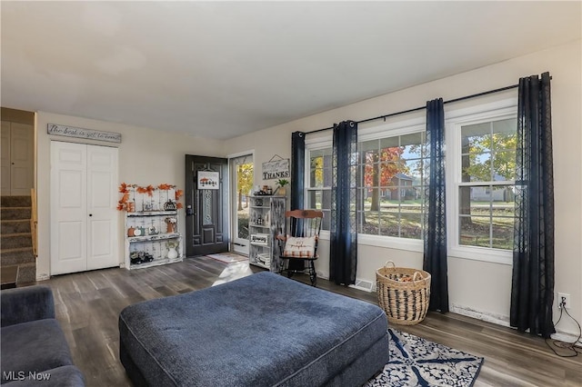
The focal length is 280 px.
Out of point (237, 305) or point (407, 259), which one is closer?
point (237, 305)

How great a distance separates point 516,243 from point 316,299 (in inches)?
78.7

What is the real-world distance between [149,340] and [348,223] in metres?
2.81

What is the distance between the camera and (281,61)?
2.76 meters

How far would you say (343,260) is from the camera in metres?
3.89

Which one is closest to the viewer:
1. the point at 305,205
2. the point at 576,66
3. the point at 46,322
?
the point at 46,322

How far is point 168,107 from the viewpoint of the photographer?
4.18 meters

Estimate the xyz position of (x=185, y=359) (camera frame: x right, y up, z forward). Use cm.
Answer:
(-51, -80, 136)

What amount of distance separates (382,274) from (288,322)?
1.80m

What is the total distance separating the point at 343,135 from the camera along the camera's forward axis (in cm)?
397

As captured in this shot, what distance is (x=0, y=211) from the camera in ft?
15.8

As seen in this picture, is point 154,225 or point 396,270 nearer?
point 396,270

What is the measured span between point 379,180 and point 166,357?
3.19 metres

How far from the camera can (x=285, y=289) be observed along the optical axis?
2330 millimetres

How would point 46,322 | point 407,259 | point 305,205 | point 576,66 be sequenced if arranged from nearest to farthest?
point 46,322, point 576,66, point 407,259, point 305,205

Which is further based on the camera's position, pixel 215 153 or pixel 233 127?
pixel 215 153

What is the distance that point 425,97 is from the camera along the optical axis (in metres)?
3.30

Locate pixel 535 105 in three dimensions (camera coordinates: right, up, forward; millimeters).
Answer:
(2172, 781, 2492)

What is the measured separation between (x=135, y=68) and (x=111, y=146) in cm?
270

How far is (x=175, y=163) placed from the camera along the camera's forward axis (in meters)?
5.81

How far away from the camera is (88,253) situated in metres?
4.76

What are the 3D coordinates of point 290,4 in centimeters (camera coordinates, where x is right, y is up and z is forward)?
(0, 131, 194)

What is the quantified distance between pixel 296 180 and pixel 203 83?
80.2 inches
